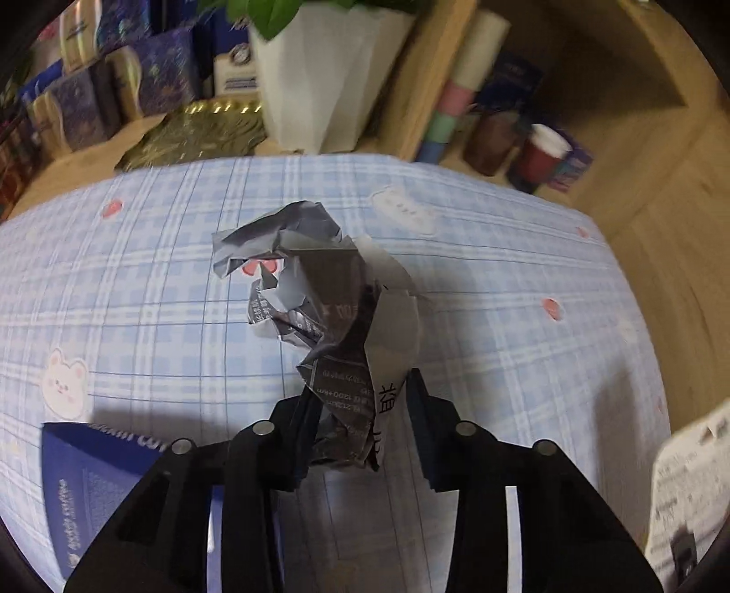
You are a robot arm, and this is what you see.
1. which one closer to camera, the spot at pixel (x=462, y=134) or the spot at pixel (x=130, y=328)?
A) the spot at pixel (x=462, y=134) B) the spot at pixel (x=130, y=328)
B
2. which one closer to camera, the spot at pixel (x=281, y=353) or the spot at pixel (x=272, y=92)?
A) the spot at pixel (x=281, y=353) B) the spot at pixel (x=272, y=92)
A
3. How far away from the viewer does the spot at pixel (x=487, y=341) sit?
A) 0.20 m B) 0.36 m
A
4. Check whether the distance from the camera to the spot at pixel (x=511, y=403) exceeds 0.3 m.
A) No B) Yes
A
5. Say the depth of the spot at pixel (x=424, y=286).
A) 0.14 m B) 0.21 m
B
